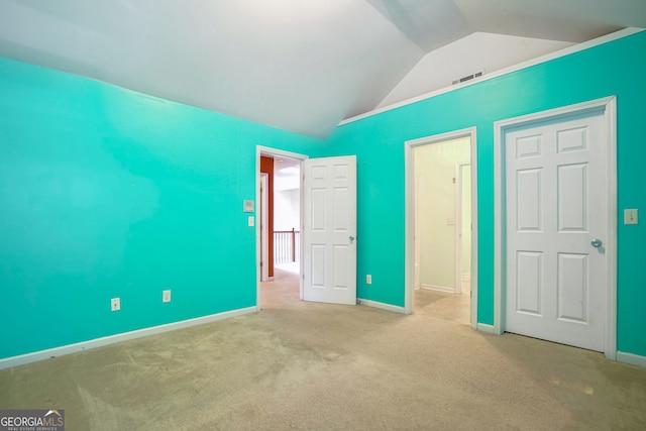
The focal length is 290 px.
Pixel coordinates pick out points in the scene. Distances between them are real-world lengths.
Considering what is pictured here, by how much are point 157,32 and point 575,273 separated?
412 centimetres

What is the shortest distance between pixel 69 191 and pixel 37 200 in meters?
0.21

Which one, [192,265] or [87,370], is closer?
[87,370]

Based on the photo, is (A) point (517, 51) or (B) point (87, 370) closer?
(B) point (87, 370)

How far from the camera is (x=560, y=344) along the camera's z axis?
257cm

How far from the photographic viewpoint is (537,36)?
2.75 m

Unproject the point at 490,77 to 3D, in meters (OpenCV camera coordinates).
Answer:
(1.67, -1.38, 2.89)

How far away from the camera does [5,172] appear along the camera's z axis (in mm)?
2230

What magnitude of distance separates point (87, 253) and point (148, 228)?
1.71 ft

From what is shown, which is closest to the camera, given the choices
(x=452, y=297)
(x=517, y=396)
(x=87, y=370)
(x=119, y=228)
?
(x=517, y=396)

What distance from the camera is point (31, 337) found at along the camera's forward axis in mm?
2297

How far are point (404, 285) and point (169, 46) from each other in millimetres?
3445

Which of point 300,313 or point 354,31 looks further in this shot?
point 300,313

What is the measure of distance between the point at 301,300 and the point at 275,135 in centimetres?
235

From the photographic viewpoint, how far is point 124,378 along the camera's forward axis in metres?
2.06

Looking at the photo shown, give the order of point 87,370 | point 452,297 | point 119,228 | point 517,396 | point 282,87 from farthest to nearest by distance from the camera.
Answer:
point 452,297 > point 282,87 > point 119,228 > point 87,370 > point 517,396

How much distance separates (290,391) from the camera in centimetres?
188

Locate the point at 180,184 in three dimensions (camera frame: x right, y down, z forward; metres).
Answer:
(-1.53, -0.33, 3.09)

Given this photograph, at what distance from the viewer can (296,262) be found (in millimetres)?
8328

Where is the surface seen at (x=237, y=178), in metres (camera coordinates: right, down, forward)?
(-1.04, -0.45, 3.52)

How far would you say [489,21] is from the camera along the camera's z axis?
287cm

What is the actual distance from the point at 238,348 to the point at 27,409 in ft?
4.28

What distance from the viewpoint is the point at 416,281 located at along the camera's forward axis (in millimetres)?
4875
